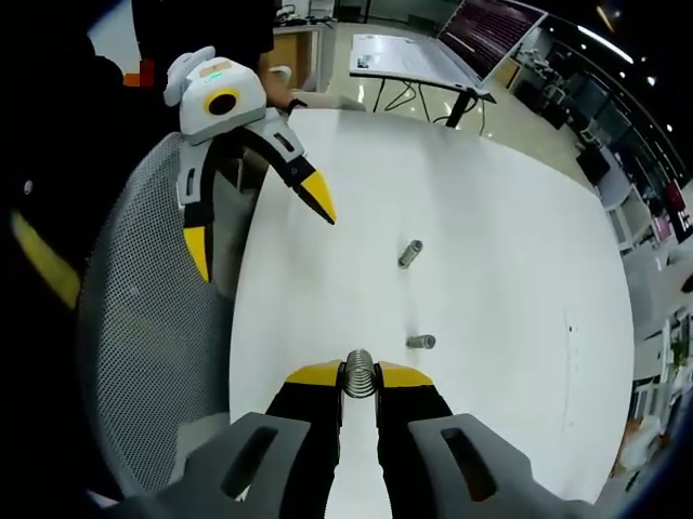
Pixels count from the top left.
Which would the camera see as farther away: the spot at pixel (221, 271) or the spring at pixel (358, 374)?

the spot at pixel (221, 271)

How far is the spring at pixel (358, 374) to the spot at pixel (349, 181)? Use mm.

310 mm

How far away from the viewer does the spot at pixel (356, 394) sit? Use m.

0.096 m

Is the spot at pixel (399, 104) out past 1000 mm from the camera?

yes

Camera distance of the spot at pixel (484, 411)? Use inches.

9.2 in

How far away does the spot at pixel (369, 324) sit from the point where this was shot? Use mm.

270 mm

